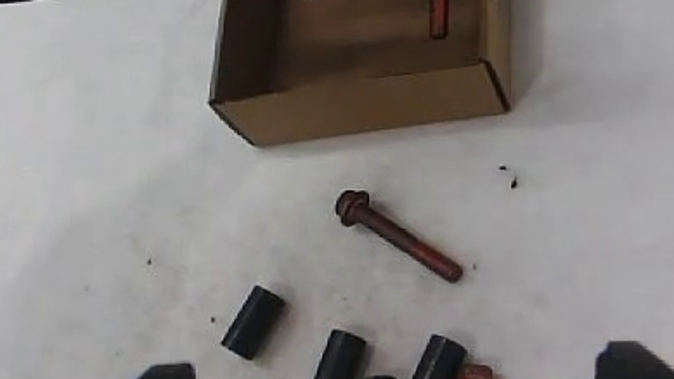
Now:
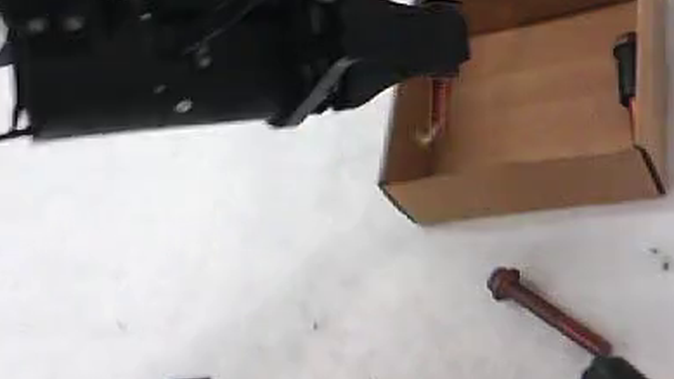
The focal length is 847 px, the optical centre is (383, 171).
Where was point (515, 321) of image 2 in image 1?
[365, 247]
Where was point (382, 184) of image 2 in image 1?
[214, 103]
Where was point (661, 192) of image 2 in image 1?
[506, 109]
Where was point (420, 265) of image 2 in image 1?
[260, 192]
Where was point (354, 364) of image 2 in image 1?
[193, 301]
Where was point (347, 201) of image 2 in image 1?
[177, 124]
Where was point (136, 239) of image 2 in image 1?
out of view
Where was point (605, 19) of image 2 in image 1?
out of view
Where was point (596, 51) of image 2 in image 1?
out of view
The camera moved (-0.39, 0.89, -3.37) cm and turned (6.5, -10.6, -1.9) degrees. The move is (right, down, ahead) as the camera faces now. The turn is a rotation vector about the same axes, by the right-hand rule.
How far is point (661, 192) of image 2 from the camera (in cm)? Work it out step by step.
In image 1: (506, 109)
Lens distortion: small
Without the rotation = (506, 109) rotated by (-6.5, 10.6, 1.9) degrees = (673, 212)
Parallax in y = 212 - 192 = 20 px
Pixels from centre = 212 - 171 = 41 px
Depth = (focal length * move down - pixels from centre * move ahead) / parallax = (847 * 0.89 - 41 * (-3.37)) / 20 = (753.83 - (-138.17)) / 20 = 892 / 20 = 44.6 cm
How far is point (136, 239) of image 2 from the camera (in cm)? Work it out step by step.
In image 1: out of view, so can't triangulate
Depth: about 63.8 cm
